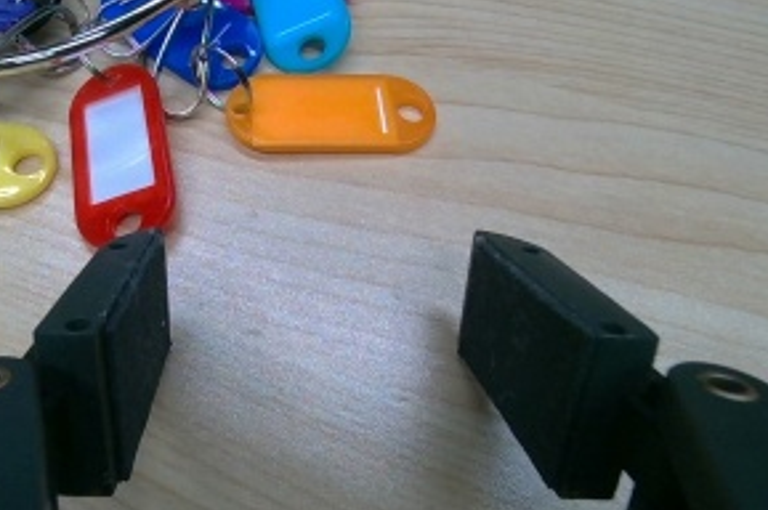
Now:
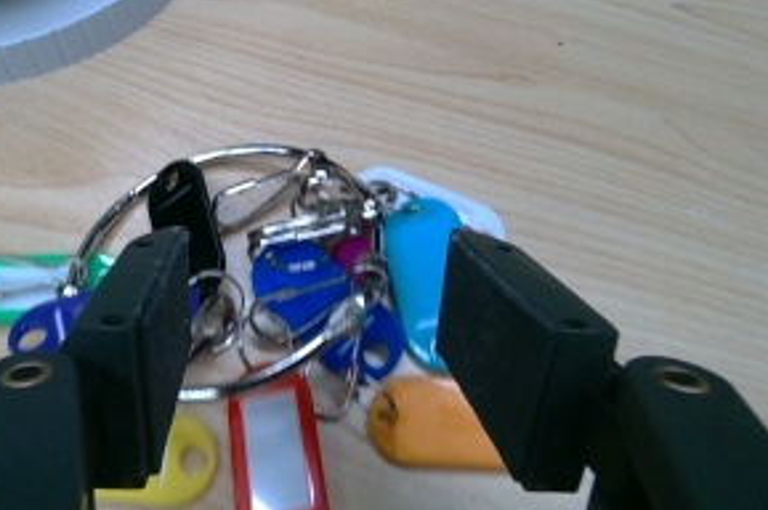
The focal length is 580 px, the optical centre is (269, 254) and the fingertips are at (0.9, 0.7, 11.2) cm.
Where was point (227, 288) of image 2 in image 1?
[71, 4]
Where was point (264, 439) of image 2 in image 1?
[106, 133]
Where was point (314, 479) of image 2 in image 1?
[160, 161]
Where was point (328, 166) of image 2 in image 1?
out of view
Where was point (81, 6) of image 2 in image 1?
out of view
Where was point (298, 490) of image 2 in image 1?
[142, 176]
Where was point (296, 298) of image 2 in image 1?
out of view
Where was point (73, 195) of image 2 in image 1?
out of view
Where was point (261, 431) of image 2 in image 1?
[104, 131]
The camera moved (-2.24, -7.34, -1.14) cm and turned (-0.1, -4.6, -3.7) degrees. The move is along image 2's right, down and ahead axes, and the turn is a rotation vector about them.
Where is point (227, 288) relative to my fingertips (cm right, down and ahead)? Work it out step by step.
In image 1: (71, 4)
Lens distortion: small
Without the rotation = (71, 4) rotated by (0.1, 4.6, 3.7) degrees = (138, -2)
Disparity in y = -2 - 288 = -290 px
Pixels from centre = -2 - 254 = -256 px
Depth = (focal length · move down - pixels from centre · move ahead) / disparity = (580 · (-7.34) - (-256) · (-1.14)) / (-290) = (-4257.2 - 291.84) / (-290) = -4549.04 / (-290) = 15.7 cm
Right of the camera = (x - centre x) · depth / focal length = (227 - 269) · 15.7 / 580 = -1.1 cm
Down from the camera = (y - centre y) · depth / focal length = (288 - 254) · 15.7 / 580 = 0.9 cm
From the fingertips = (right, down, depth) - fingertips = (-1.1, 0.9, 15.7) - (0.9, 0.7, 11.2) = (-2.0, 0.2, 4.5) cm
Would closing now pinch that exact spot? no
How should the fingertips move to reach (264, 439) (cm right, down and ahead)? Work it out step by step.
In image 1: (106, 133)
Lens distortion: small
Without the rotation = (106, 133) rotated by (0.1, 4.6, 3.7) degrees = (163, 126)
Disparity in y = 126 - 439 = -313 px
Pixels from centre = 126 - 254 = -128 px
Depth = (focal length · move down - pixels from centre · move ahead) / disparity = (580 · (-7.34) - (-128) · (-1.14)) / (-313) = (-4257.2 - 145.92) / (-313) = -4403.12 / (-313) = 14.1 cm
Right of the camera = (x - centre x) · depth / focal length = (264 - 269) · 14.1 / 580 = -0.1 cm
Down from the camera = (y - centre y) · depth / focal length = (439 - 254) · 14.1 / 580 = 4.5 cm
From the fingertips = (right, down, depth) - fingertips = (-0.1, 4.5, 14.1) - (0.9, 0.7, 11.2) = (-1.0, 3.8, 2.9) cm
Would closing now pinch that exact spot? no
